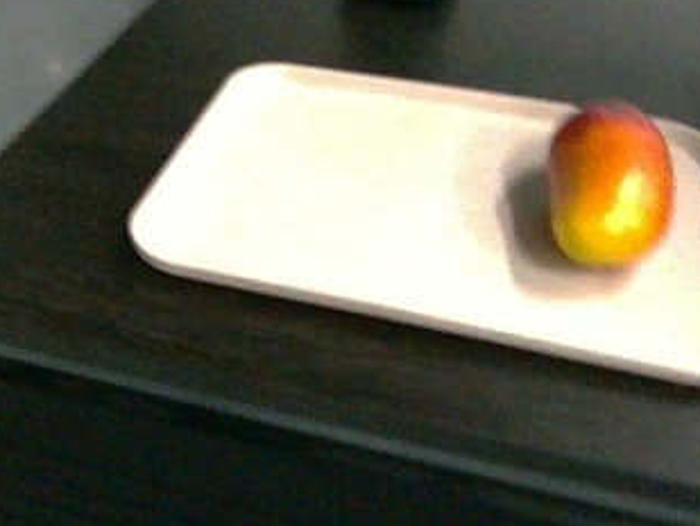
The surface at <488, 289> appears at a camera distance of 17.9 inches.
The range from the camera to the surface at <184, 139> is 21.7 inches.
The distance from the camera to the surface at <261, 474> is 16.6 inches.
